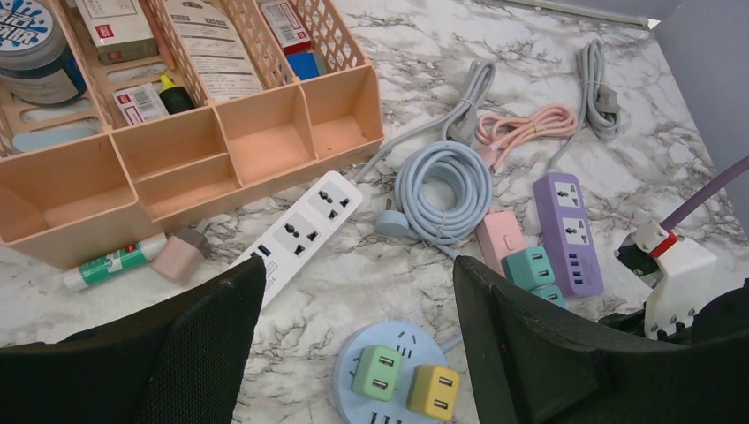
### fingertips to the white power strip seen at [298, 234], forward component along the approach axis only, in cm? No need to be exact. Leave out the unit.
14

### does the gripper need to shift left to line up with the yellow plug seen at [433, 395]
Nope.

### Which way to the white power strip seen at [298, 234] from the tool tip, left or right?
left

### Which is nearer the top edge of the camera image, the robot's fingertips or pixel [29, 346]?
The robot's fingertips.

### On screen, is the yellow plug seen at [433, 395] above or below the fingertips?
Below.

